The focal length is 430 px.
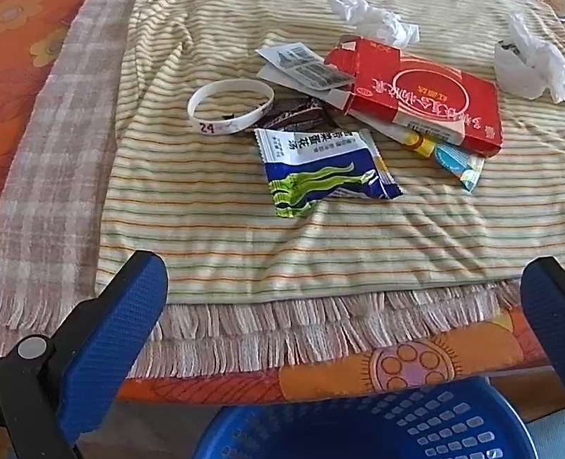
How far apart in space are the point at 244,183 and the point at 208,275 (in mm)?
74

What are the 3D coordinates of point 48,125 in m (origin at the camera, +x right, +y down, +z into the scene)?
(-0.208, -0.079, 0.332)

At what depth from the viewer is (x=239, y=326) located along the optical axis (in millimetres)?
263

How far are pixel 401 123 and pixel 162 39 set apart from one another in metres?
0.252

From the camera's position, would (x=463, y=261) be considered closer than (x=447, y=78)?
Yes

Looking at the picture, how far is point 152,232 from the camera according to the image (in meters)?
0.285

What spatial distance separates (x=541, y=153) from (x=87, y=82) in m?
0.427

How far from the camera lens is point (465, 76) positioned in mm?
339

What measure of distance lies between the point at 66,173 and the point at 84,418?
27.3 centimetres

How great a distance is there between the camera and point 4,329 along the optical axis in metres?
0.247

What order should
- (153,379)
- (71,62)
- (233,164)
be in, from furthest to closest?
(71,62) → (233,164) → (153,379)

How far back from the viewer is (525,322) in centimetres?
26.8

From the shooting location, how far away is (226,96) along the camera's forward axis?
0.353 metres

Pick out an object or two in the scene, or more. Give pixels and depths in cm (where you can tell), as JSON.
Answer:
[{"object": "striped cloth", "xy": [226, 226], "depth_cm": 29.1}, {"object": "larger crumpled white bag", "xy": [535, 62], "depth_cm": 34.4}, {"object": "red box", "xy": [419, 98], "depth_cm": 31.4}, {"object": "white ring", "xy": [231, 107]}, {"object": "blue-green snack wrapper", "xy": [324, 170], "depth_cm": 29.3}, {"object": "small crumpled tissue", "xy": [373, 19], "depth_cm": 37.6}]

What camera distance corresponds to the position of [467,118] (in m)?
0.319

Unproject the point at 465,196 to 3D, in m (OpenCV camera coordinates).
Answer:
(0.139, -0.022, 0.309)

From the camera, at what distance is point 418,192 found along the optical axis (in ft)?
1.012

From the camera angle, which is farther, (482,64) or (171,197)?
(482,64)
